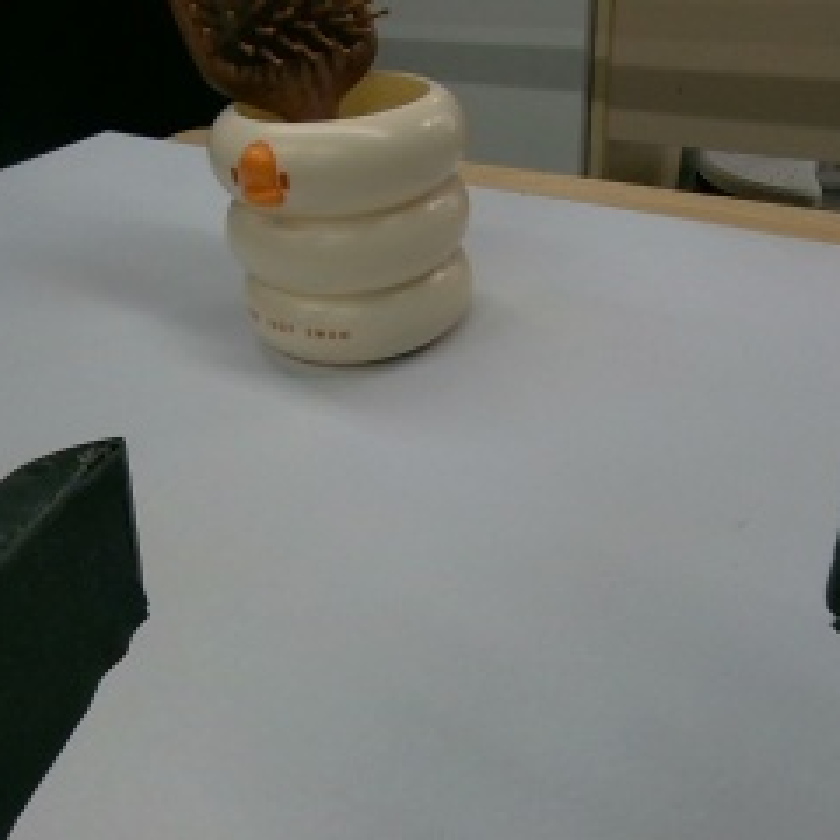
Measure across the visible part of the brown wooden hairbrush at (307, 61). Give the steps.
True size ≈ 6.9 cm
Opposite edges: (197, 61), (372, 61)
Apparent size = 372 − 197 = 175 px
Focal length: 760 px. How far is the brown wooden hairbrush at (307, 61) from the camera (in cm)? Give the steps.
Distance = focal length × true size / apparent size = 760 × 6.9 / 175 = 30.0 cm
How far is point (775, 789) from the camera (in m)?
0.17
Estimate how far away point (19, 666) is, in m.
0.07
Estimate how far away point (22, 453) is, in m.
0.29
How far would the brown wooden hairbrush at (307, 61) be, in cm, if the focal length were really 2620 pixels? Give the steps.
Distance = focal length × true size / apparent size = 2620 × 6.9 / 175 = 103.3 cm
